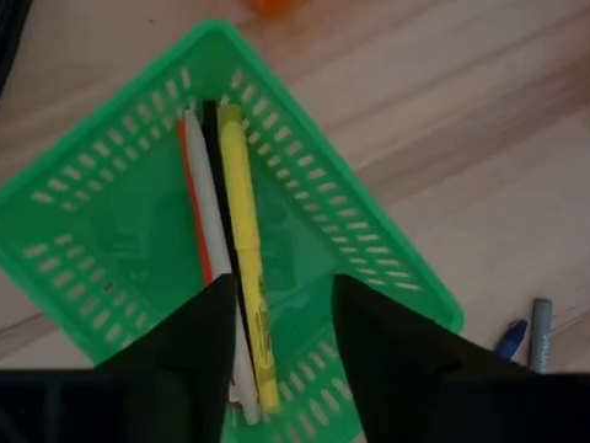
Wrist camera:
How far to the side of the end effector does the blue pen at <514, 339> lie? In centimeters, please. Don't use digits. right: fourteen centimetres
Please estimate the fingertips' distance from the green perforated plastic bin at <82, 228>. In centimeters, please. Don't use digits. eleven centimetres
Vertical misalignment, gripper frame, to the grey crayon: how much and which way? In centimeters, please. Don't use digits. down: seven centimetres
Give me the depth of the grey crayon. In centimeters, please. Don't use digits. twenty-three centimetres
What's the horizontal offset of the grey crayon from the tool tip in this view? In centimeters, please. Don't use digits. right: fifteen centimetres
